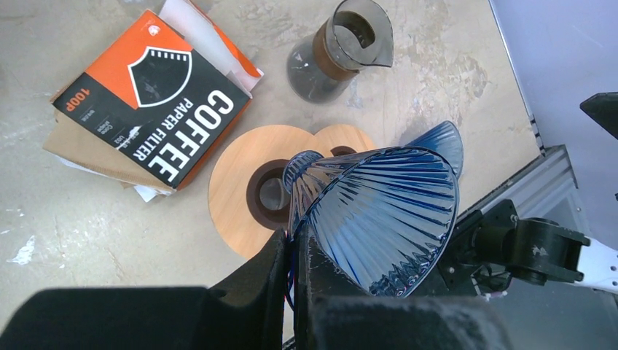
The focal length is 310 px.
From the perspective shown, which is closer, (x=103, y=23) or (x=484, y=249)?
(x=103, y=23)

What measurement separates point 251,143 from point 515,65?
631mm

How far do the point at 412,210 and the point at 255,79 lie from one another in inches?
10.93

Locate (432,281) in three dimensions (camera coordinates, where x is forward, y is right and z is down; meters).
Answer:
(0.494, 0.188, 0.165)

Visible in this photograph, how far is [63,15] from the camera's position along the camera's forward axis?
327 millimetres

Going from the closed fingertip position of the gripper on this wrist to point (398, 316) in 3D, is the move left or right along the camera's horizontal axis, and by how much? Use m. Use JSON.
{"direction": "right", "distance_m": 0.017}

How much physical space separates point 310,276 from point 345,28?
12.32 inches

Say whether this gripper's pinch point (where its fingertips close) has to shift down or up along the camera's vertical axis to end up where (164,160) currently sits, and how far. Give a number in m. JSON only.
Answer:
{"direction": "up", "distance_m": 0.041}

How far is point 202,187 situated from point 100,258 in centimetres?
13.0

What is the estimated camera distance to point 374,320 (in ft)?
0.105

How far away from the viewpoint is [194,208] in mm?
372

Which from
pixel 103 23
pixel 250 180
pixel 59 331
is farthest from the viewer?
pixel 103 23

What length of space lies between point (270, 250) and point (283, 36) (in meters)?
0.382

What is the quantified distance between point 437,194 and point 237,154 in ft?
0.529

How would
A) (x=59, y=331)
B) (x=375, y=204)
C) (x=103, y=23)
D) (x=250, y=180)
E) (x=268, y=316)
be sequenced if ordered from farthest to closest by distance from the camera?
(x=103, y=23), (x=250, y=180), (x=375, y=204), (x=268, y=316), (x=59, y=331)

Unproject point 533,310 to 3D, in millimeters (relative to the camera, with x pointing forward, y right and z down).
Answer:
(586, 415, 252)

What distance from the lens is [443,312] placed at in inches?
1.29

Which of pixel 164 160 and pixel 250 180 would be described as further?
pixel 164 160

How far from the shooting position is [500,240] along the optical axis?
0.475 meters

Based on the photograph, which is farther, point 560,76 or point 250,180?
point 560,76

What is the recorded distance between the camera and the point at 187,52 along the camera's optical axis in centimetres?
32.3

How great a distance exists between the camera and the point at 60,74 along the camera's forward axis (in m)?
0.326

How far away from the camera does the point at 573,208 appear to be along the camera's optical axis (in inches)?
25.26

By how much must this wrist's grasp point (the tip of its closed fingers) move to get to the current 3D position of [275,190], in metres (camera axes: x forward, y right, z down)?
(0.127, -0.026, -0.013)

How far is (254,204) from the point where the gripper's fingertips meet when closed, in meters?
0.117

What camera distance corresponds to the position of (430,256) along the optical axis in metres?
0.158

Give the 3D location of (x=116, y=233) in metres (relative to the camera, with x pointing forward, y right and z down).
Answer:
(0.342, -0.217, 0.062)
